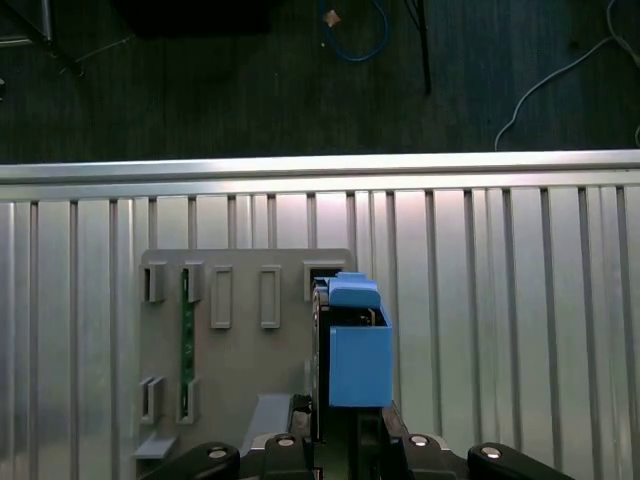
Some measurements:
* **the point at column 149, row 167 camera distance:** 39.1cm
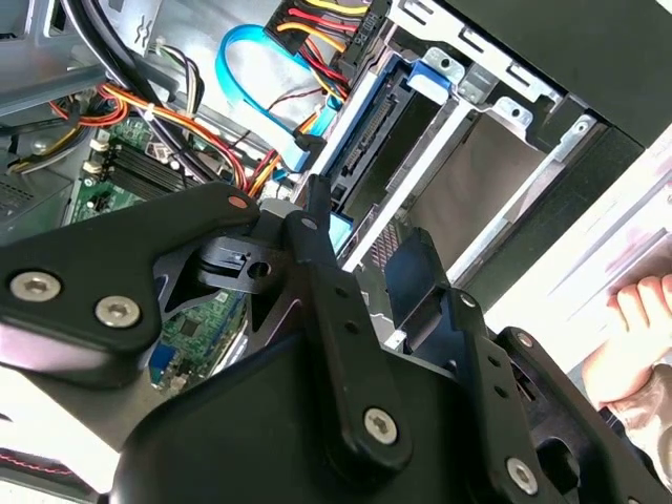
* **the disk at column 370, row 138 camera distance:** 18.1cm
